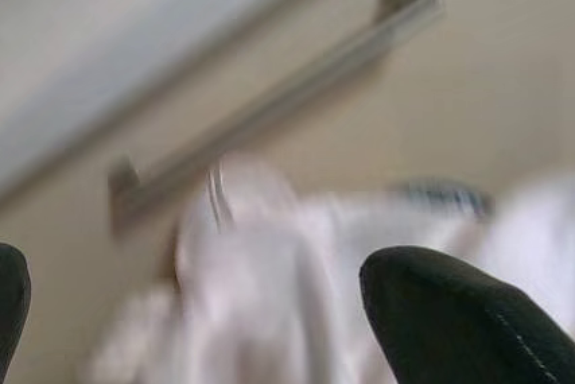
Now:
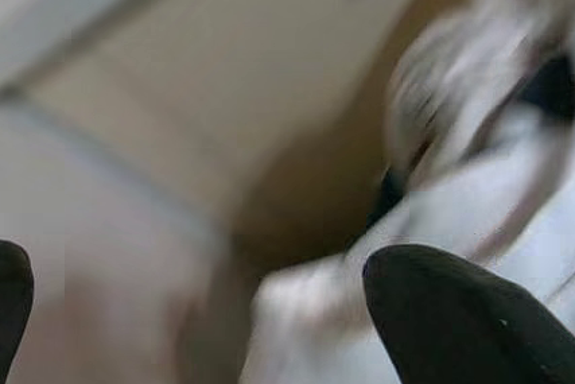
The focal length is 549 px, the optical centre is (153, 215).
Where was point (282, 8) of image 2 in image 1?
hidden
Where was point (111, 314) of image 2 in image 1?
out of view
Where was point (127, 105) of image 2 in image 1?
out of view
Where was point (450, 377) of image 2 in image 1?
on the gripper
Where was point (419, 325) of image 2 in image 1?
on the gripper
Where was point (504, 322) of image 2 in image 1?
on the gripper
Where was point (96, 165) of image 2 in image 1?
out of view
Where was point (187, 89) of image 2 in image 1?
out of view
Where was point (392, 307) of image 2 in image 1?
on the gripper
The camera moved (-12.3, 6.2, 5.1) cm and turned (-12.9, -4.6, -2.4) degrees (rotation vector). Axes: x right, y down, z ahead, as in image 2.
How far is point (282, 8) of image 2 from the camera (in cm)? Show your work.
In image 1: hidden, so can't triangulate
Depth ~ 27.5 cm
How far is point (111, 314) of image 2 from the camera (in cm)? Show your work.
In image 1: out of view, so can't triangulate
Depth ~ 32.0 cm
